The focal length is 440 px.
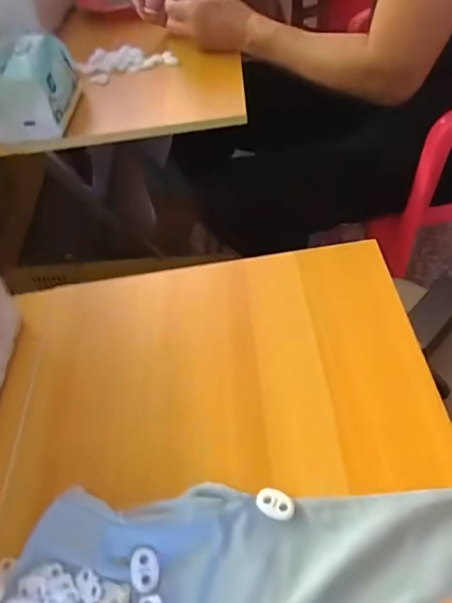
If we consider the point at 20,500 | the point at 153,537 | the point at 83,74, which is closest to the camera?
the point at 153,537

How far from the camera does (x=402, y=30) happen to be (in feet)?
1.813

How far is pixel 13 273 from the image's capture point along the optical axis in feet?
3.061

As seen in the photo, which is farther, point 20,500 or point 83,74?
point 83,74

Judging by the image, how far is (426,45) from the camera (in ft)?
1.841

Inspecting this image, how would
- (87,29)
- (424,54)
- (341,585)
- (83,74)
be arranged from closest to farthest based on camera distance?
(341,585) < (424,54) < (83,74) < (87,29)

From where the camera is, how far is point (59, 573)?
0.237 m

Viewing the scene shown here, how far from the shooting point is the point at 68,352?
363 mm

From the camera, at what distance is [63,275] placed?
908 millimetres

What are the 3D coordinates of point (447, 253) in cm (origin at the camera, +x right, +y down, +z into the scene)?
(57.2, -11.9, 111.7)

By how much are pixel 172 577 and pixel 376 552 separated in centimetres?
11.3

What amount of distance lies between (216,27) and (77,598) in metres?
0.732

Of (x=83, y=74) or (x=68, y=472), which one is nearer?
(x=68, y=472)

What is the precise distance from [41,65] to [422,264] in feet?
3.000

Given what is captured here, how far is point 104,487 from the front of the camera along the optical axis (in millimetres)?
293

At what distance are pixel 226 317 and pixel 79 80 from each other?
54.7 centimetres

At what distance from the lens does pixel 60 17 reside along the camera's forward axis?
91.6cm

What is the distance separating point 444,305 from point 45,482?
0.511 m

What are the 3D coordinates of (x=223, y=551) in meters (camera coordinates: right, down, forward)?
(-0.001, 0.141, 0.233)

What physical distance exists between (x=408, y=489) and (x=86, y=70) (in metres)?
0.775

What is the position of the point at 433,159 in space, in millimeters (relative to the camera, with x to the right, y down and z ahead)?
(304, -203, 652)

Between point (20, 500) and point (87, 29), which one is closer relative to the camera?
point (20, 500)

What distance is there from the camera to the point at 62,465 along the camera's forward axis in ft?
1.021
